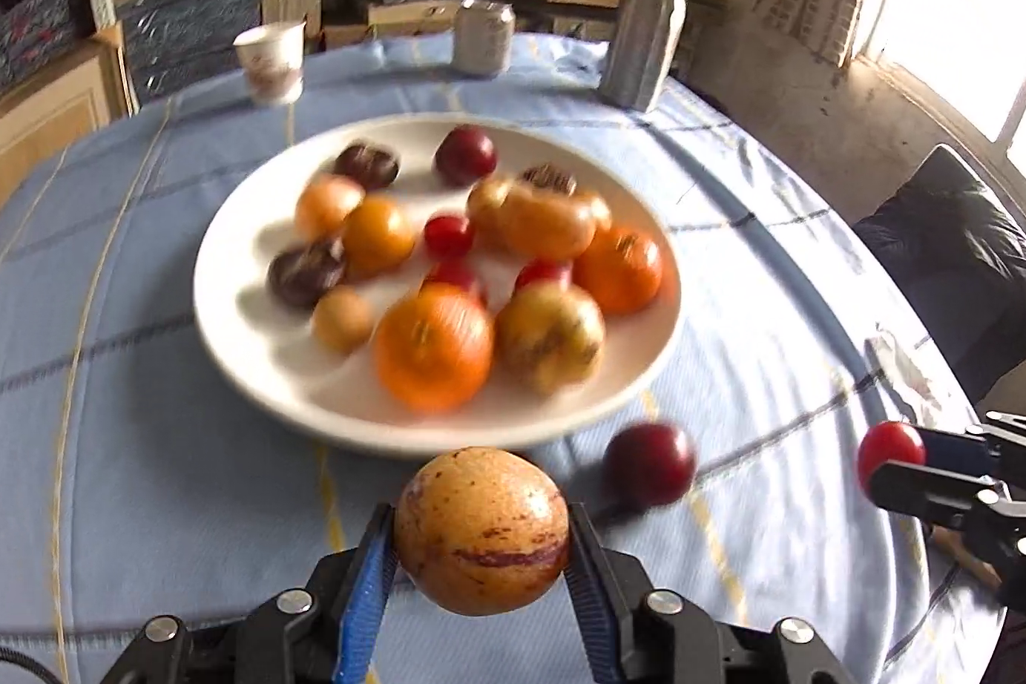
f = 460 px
Measured in 3D, the distance from the tall silver bottle near [655, 36] to the white plate near [260, 341] is 47.3 cm.
The true width of the yellow speckled fruit near [482, 518] is 4.1 cm.
